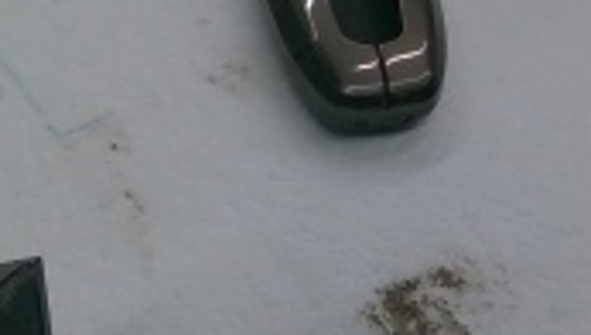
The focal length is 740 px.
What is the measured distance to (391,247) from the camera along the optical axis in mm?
152

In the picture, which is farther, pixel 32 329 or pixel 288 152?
pixel 288 152

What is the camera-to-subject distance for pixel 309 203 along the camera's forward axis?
0.16m

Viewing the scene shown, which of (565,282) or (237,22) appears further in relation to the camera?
(237,22)

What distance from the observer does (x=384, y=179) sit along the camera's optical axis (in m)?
0.16

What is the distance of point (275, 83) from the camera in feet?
0.59

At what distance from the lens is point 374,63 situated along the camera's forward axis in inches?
6.43

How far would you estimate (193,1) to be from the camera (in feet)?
0.65

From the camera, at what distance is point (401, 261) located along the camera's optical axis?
0.493ft

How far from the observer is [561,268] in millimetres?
149

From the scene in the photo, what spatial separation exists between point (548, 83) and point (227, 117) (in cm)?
7.8

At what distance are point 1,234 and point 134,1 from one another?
73 millimetres

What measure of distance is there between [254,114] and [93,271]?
5.2 centimetres

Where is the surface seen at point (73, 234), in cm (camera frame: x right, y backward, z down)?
(-4.5, -15.4, 1.4)

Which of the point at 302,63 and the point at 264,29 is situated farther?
the point at 264,29

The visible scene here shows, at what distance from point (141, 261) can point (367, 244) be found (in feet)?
0.15

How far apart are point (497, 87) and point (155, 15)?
3.42 inches

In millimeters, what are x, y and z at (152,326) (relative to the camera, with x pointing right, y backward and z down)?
(-27, -141, 30)

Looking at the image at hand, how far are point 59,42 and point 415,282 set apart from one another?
10.5 cm

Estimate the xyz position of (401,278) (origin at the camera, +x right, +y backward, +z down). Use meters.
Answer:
(0.022, -0.148, 0.023)

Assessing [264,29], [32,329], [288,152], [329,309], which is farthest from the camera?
[264,29]

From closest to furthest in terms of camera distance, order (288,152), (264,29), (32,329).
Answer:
(32,329) → (288,152) → (264,29)

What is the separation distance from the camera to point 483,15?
19.6cm
